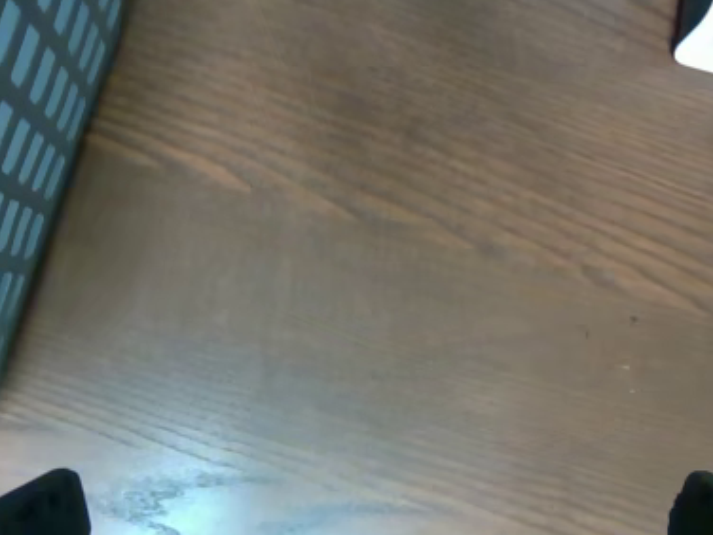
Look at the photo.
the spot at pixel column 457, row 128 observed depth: 45.0 cm
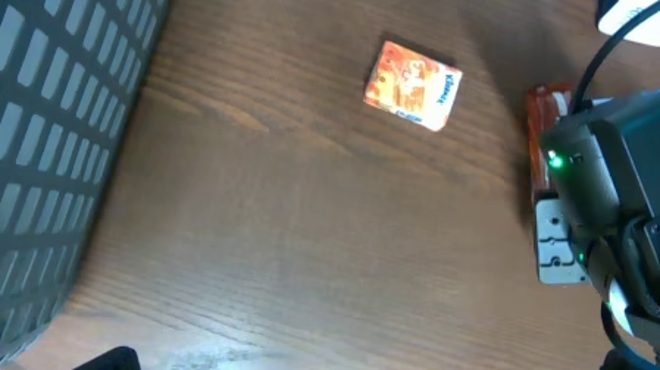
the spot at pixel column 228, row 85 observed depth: 43.8 cm
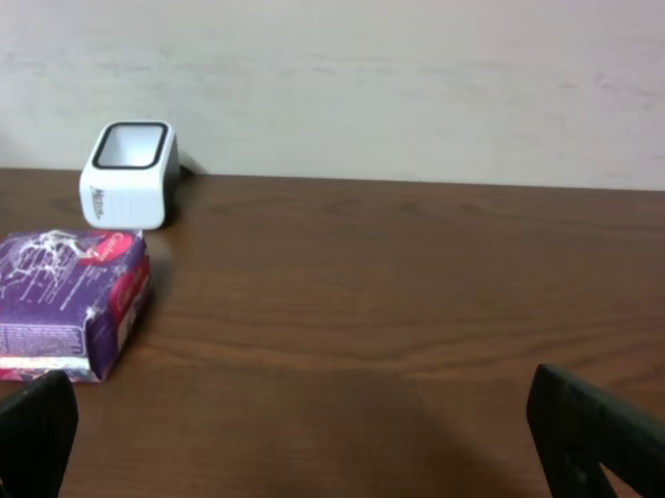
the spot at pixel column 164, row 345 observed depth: 32.9 cm
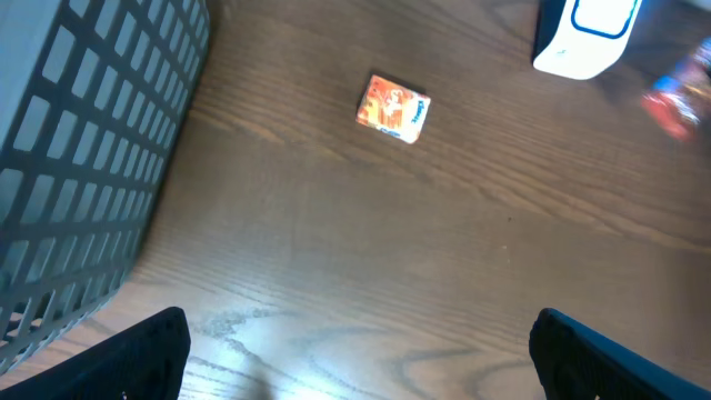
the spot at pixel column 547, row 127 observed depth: 47.1 cm
